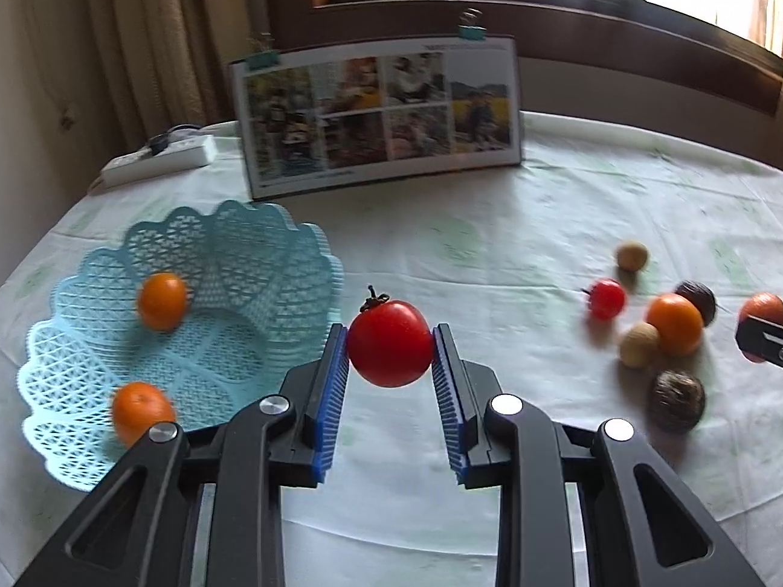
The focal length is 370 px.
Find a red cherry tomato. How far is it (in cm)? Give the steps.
Pixel: (389, 339)
Endpoints: (372, 383), (410, 303)
Size in pixels = √((410 − 372)² + (383 − 303)²) = 89 px
Physical size ≈ 2.9 cm
Distance = focal length × physical size ÷ size in pixels = 370 × 2.9 ÷ 89 = 12.1 cm
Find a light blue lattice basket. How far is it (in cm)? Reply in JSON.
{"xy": [264, 279], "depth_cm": 24.4}
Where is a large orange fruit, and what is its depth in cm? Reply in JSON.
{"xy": [678, 320], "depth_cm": 17.2}
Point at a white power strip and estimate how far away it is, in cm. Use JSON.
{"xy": [197, 151], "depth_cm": 43.7}
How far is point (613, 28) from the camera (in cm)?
55.6
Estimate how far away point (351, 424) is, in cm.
17.8
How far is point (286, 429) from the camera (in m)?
0.07
